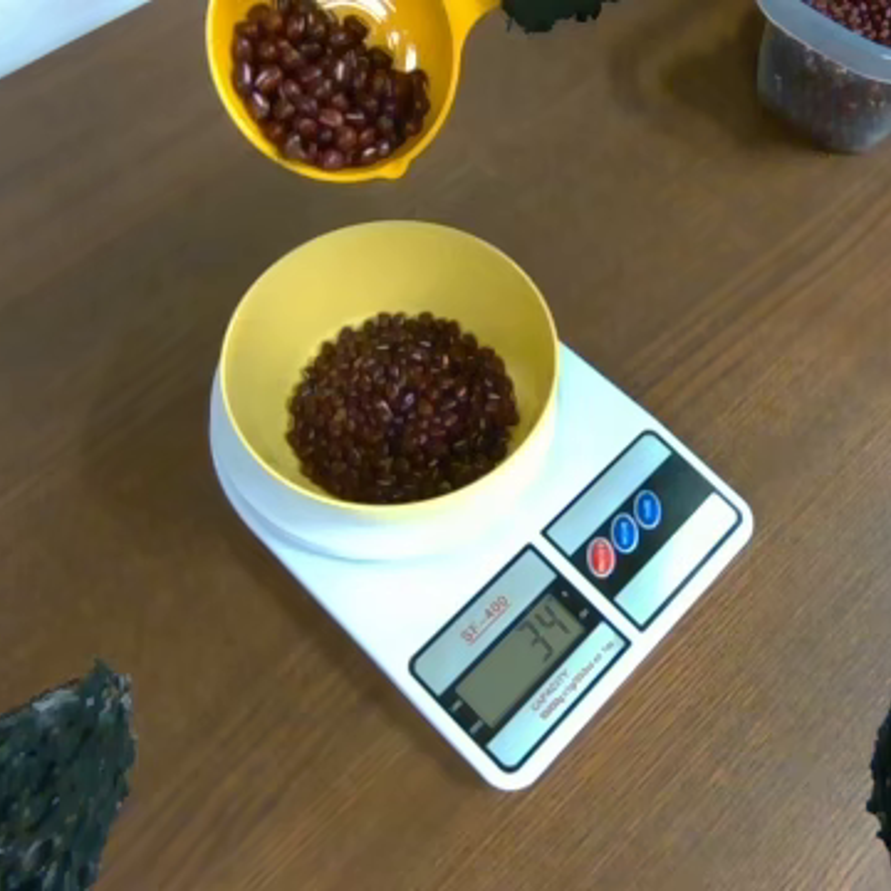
(1) What lateral offset separates the white scale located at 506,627 from the gripper's fingertips?
Solution: Left by 3 millimeters.
(2) what sideways move puts the gripper in line with the pale yellow bowl located at 379,268?
Options: left by 55 millimeters | right by 55 millimeters
Solution: left by 55 millimeters
(3) Compute the distance along the gripper's forward axis from the finger tips to the pale yellow bowl located at 379,268.
Options: 437 millimeters | 761 millimeters | 251 millimeters | 1325 millimeters
Solution: 251 millimeters
(4) Gripper needs to face the yellow scoop. What's the shift across and up/down?
Options: right by 24 millimeters, then up by 73 millimeters | left by 24 millimeters, then down by 73 millimeters | right by 24 millimeters, then down by 73 millimeters | left by 24 millimeters, then up by 73 millimeters
Solution: left by 24 millimeters, then up by 73 millimeters
(5) Tell me whether the jaws would still fall short of the white scale once pushed 80 millimeters along their axis.
Options: No | Yes
Solution: Yes
